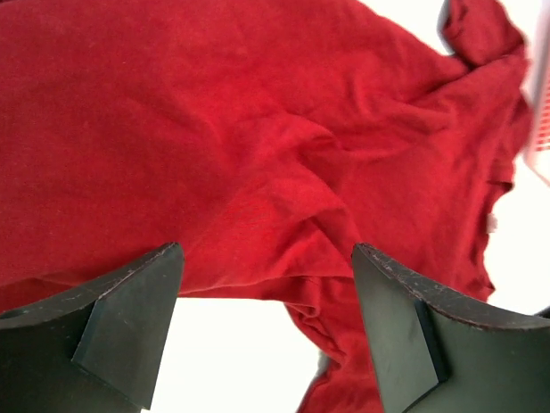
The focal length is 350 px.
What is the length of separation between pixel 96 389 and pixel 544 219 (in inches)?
27.05

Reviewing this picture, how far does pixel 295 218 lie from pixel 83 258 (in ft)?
0.451

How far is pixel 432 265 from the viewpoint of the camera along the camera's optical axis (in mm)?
365

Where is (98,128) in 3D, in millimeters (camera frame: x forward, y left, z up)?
(157, 79, 35)

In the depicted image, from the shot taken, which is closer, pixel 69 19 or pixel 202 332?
pixel 69 19

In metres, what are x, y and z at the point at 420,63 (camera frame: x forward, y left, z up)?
(0.328, -0.138, 0.135)

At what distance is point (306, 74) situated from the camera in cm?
25.5

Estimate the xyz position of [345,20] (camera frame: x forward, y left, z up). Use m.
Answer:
(0.256, -0.052, 0.137)

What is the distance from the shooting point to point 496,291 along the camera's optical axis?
47.9cm

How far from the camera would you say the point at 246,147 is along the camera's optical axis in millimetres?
196

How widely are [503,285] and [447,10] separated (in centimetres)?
37.5

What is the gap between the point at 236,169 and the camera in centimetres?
18.3

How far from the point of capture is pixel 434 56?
0.338m

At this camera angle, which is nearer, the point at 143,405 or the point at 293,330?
the point at 143,405

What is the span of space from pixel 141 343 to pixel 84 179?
3.30 inches

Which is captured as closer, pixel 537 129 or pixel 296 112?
pixel 296 112

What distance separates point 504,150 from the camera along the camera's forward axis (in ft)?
1.405

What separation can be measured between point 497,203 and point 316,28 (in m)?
0.372

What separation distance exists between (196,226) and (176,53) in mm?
86

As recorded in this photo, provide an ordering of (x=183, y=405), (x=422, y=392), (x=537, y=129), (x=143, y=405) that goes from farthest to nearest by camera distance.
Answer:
(x=537, y=129), (x=183, y=405), (x=143, y=405), (x=422, y=392)

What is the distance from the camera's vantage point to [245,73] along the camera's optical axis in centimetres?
21.6

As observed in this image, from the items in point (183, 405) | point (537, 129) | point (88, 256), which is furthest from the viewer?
point (537, 129)

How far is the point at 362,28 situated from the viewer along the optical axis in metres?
0.270
